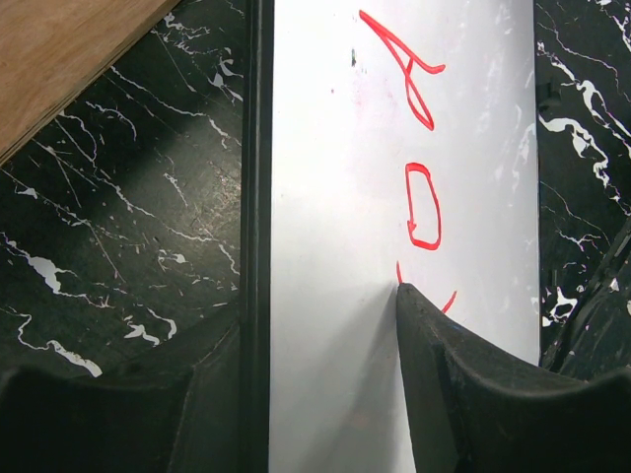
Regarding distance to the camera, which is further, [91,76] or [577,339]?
[577,339]

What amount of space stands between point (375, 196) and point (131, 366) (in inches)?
3.40

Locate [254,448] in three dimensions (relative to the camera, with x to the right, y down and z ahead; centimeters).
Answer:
(-1.4, 4.8, 9.7)

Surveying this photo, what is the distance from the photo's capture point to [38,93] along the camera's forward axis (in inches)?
11.15

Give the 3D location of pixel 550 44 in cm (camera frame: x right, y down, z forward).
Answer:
(20.6, -16.8, 35.9)

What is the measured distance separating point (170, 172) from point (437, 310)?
0.791ft

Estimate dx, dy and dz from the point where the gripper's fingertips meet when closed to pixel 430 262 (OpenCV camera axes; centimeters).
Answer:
(3.9, -0.9, 1.7)

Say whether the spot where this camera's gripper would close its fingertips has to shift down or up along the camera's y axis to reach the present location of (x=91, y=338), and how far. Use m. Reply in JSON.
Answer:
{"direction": "down", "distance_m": 0.049}

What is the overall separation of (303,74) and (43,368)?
0.275 m

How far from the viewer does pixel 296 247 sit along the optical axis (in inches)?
4.25

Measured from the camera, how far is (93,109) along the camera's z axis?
295 mm

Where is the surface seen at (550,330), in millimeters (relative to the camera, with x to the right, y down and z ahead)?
(198, 79, 345)

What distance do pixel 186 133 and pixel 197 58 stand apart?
0.179ft

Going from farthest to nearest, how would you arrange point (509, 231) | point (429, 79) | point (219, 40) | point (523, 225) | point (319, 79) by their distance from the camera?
1. point (219, 40)
2. point (523, 225)
3. point (509, 231)
4. point (429, 79)
5. point (319, 79)

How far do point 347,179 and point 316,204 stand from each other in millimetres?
16

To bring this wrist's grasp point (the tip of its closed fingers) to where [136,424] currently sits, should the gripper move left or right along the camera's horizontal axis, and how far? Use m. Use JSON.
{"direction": "left", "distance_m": 0.028}

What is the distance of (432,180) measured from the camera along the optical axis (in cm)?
17.0

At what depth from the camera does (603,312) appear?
14.01 inches

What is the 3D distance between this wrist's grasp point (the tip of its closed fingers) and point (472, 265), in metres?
0.090

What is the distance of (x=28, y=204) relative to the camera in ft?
0.941

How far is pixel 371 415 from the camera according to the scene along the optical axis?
12.9 cm

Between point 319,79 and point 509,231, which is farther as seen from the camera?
point 509,231

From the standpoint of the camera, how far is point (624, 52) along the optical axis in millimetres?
372

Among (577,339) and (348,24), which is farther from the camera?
(577,339)

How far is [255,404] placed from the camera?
0.318 feet

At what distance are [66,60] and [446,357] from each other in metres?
0.310

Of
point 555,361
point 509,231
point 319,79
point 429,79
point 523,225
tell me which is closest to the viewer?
point 319,79
